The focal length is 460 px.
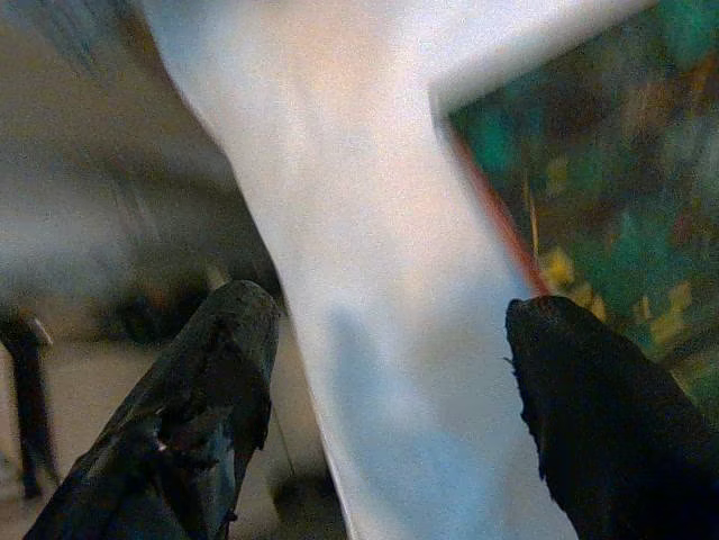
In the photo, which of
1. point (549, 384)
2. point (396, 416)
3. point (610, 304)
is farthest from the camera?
point (396, 416)

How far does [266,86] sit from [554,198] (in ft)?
0.448

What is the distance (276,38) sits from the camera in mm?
198

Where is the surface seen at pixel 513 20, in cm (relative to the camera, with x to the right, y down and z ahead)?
(5.2, -8.0, 14.8)

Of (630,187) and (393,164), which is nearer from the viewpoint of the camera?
(630,187)

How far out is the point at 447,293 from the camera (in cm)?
14.3

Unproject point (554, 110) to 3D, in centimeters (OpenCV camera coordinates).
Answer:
(6.0, -4.7, 13.8)

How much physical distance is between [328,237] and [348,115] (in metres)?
0.048

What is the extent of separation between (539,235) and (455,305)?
0.032 m

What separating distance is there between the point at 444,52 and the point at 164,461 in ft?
0.490

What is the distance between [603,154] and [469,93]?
0.153 ft

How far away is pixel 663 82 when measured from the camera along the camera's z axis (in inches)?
5.09

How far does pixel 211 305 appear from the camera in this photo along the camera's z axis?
83 mm

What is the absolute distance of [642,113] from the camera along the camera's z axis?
0.424 feet

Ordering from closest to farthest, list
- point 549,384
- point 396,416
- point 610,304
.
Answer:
1. point 549,384
2. point 610,304
3. point 396,416

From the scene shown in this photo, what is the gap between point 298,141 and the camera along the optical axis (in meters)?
0.192

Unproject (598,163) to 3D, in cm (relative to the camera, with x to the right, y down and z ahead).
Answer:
(7.0, -2.9, 13.1)

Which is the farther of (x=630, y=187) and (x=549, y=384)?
(x=630, y=187)

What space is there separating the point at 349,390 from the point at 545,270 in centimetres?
8.0

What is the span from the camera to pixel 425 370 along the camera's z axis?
14.3cm

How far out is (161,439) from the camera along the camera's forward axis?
6.0 centimetres

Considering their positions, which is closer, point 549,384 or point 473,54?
point 549,384

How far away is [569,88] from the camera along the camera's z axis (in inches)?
5.40
